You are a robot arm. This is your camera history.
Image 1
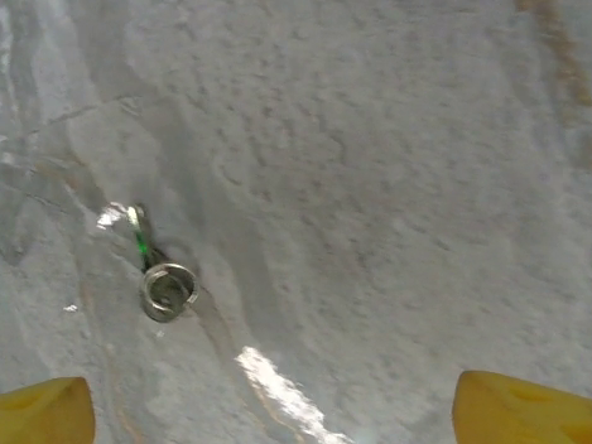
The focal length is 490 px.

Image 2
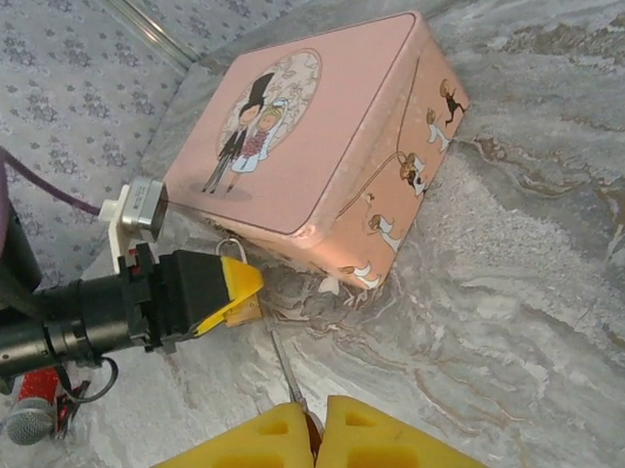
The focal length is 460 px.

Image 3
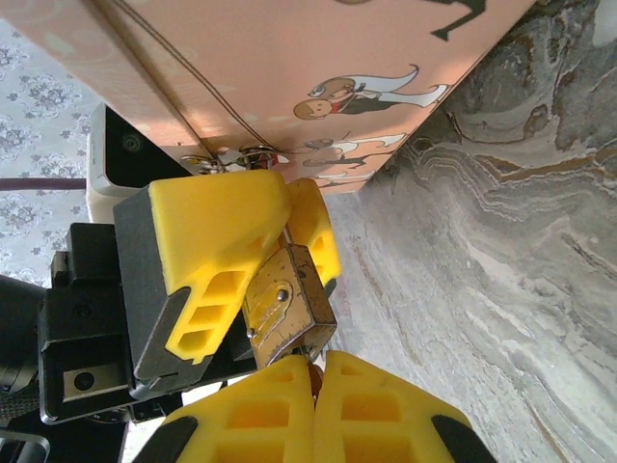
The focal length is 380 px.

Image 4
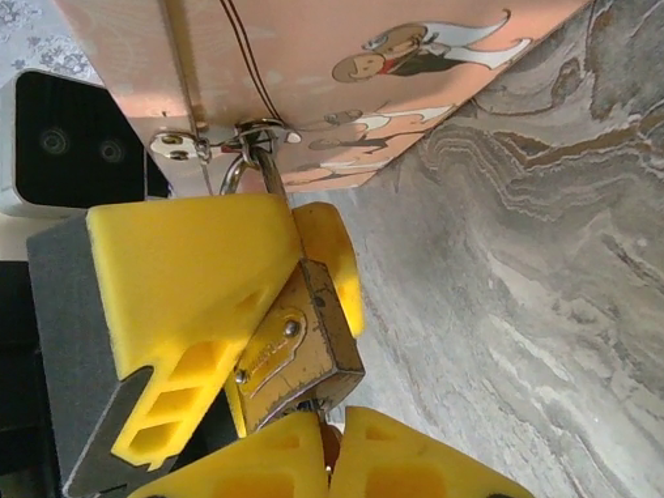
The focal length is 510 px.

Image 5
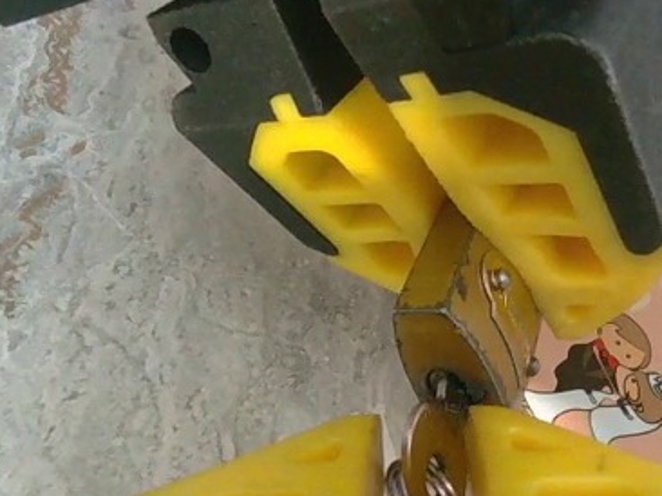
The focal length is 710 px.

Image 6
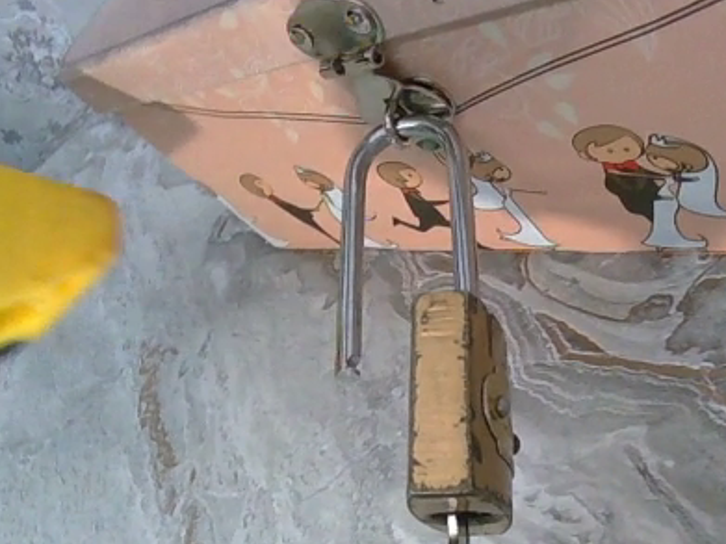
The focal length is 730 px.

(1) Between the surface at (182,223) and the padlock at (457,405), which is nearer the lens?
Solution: The padlock at (457,405) is the nearer one.
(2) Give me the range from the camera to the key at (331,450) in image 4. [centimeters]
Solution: About 7.6 cm.
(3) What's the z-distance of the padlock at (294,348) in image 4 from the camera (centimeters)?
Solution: The depth is 9.7 cm.
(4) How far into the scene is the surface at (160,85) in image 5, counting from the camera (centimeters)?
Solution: It's roughly 19.4 cm from the lens.
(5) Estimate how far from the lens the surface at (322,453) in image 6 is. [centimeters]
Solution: Maybe 18.7 cm.
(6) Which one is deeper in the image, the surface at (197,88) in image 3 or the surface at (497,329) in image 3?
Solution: It's the surface at (497,329) in image 3.
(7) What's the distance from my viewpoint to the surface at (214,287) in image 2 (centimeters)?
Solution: Approximately 33.0 cm.
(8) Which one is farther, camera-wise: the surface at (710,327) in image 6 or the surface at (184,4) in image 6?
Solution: Farther: the surface at (184,4) in image 6
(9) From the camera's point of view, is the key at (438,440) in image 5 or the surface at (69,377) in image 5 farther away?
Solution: The surface at (69,377) in image 5 is farther.
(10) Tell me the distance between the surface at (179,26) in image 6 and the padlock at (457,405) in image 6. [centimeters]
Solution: Roughly 11.2 cm.
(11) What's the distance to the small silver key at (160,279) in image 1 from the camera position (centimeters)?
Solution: It's about 13.6 cm away.
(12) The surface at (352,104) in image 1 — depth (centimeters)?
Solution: It's 12.9 cm away.
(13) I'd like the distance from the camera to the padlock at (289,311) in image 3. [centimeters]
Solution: Its depth is about 9.6 cm.
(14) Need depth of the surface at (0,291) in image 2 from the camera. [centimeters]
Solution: Approximately 26.8 cm.
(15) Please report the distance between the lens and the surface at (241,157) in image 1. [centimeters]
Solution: I'd say 13.2 cm.
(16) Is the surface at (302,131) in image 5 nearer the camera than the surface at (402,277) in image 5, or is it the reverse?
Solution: It's the surface at (302,131) in image 5.
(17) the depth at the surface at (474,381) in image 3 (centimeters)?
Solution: About 14.3 cm.
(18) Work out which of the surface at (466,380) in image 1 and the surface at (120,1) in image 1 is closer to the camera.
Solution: The surface at (466,380) in image 1 is closer to the camera.
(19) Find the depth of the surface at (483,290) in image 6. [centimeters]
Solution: I'd say 18.3 cm.
